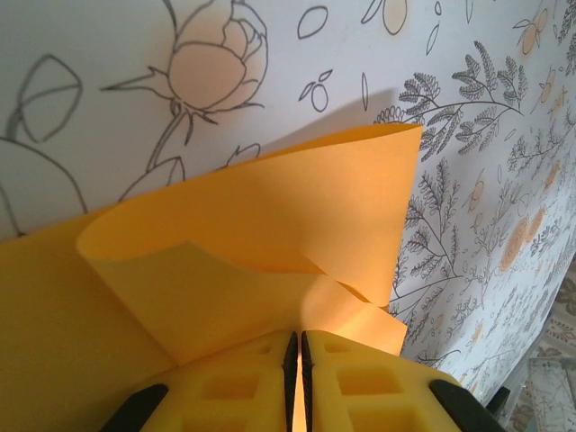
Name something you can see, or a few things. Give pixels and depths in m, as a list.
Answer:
- paper (270, 233): 0.080 m

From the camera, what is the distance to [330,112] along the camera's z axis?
7.5 centimetres

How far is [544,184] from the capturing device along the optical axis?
8.98 inches

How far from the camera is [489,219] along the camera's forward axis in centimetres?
17.5

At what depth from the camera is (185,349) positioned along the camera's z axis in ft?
0.249

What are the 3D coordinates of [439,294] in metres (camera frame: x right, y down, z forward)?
(0.070, 0.037, 0.163)

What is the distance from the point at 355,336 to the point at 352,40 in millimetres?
87

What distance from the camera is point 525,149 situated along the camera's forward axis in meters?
0.176

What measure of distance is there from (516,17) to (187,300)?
0.455 feet

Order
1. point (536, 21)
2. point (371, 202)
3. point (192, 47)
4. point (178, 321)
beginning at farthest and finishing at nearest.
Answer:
1. point (536, 21)
2. point (371, 202)
3. point (178, 321)
4. point (192, 47)

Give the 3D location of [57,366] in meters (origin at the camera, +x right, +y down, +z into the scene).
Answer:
(-0.041, 0.026, 0.060)

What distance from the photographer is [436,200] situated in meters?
0.126

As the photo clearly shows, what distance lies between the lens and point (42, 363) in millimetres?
59

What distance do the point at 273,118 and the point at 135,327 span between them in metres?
0.048

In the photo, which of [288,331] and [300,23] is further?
[288,331]

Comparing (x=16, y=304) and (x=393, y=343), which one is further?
(x=393, y=343)

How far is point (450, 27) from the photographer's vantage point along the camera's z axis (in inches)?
3.72

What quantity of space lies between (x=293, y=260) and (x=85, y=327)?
0.047 meters
